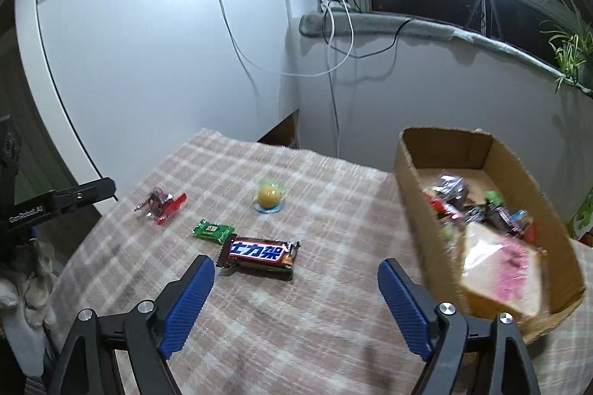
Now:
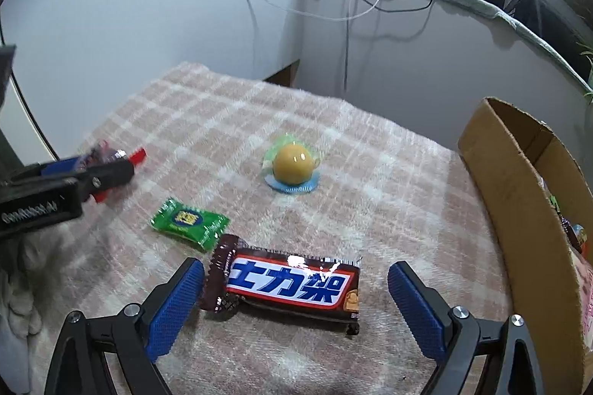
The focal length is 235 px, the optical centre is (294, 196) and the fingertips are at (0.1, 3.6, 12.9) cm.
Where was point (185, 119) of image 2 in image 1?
[208, 173]
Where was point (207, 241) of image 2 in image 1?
[222, 238]
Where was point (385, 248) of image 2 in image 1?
[317, 238]
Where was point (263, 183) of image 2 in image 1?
[253, 208]
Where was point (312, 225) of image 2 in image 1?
[277, 228]
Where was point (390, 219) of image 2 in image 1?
[323, 222]
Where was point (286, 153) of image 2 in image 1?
[264, 191]
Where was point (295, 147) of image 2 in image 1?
[269, 187]
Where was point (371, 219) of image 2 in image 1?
[311, 223]
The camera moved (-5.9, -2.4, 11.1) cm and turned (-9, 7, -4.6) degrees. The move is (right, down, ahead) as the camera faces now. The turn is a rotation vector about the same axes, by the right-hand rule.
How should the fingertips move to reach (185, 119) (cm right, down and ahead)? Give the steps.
Match in image 1: (208, 173)
Lens distortion: too large to triangulate
Depth ≈ 19.2 cm
Right of the camera ≈ -10.1 cm
Down from the camera ≈ -7.1 cm
From the fingertips = (right, down, depth) − fingertips = (-10.1, -7.1, 19.2) − (0.1, 3.6, 12.9) = (-10.2, -10.7, 6.3) cm
Between the fingers? no
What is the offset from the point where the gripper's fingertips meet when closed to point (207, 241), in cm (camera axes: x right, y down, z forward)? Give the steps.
Match in image 1: (222, 238)
Lens distortion: small
Without the rotation = (222, 238) rotated by (9, -7, 4.6) degrees = (189, 194)
Parallax in y = 194 − 241 = -47 px
Pixels from centre = 194 − 196 = -2 px
Depth = (focal length × move down − pixels from centre × move ahead) / parallax = (235 × (-2.4) − (-2) × 11.1) / (-47) = (-564 − (-22.2)) / (-47) = -541.8 / (-47) = 11.5 cm
Right of the camera ≈ -4.5 cm
Down from the camera ≈ 2.3 cm
From the fingertips = (right, down, depth) − fingertips = (-4.5, 2.3, 11.5) − (0.1, 3.6, 12.9) = (-4.6, -1.3, -1.4) cm
Between the fingers? maybe
